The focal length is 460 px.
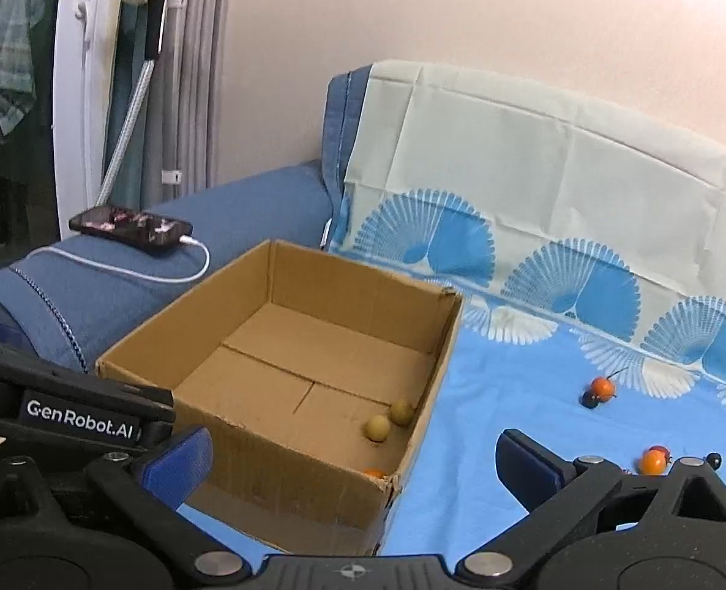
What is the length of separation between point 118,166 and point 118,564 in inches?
38.00

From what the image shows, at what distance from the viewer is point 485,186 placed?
81.0 centimetres

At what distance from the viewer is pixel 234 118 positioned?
1172 mm

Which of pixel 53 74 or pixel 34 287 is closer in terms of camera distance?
pixel 34 287

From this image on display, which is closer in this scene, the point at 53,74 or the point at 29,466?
the point at 29,466

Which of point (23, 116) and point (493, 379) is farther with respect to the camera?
point (23, 116)

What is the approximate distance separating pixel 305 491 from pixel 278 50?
108.1 centimetres

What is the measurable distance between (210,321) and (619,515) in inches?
20.44

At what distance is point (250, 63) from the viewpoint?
1.091 m

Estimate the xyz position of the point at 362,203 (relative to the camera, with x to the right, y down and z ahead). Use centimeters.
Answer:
(0.0, -17.8, 88.4)

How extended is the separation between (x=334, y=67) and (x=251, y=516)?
39.08 inches

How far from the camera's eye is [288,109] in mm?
1103

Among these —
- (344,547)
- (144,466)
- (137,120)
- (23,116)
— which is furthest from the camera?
(23,116)

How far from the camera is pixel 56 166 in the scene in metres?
1.006

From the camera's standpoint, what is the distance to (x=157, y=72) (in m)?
0.828

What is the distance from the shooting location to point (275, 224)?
720mm

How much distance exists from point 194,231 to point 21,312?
27.1cm

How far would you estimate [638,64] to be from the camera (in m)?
0.739

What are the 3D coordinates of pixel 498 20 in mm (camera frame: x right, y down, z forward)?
(290, -593, 827)

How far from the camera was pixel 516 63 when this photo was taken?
0.851 metres

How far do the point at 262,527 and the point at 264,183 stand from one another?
61.2 cm

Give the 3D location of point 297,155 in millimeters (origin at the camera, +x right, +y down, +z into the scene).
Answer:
(-168, -363, 1143)

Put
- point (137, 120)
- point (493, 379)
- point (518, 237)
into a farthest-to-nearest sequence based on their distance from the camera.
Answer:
point (137, 120) → point (518, 237) → point (493, 379)
